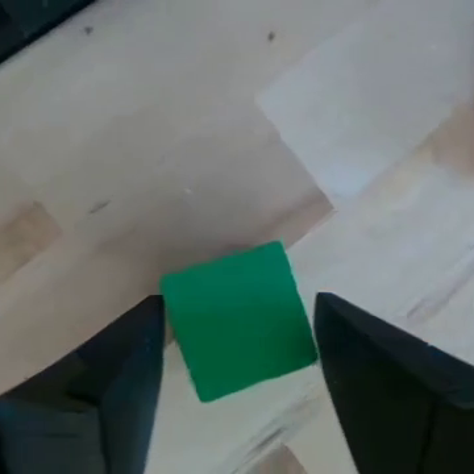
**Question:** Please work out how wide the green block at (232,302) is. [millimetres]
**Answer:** 29

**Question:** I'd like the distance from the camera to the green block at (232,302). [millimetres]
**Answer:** 96

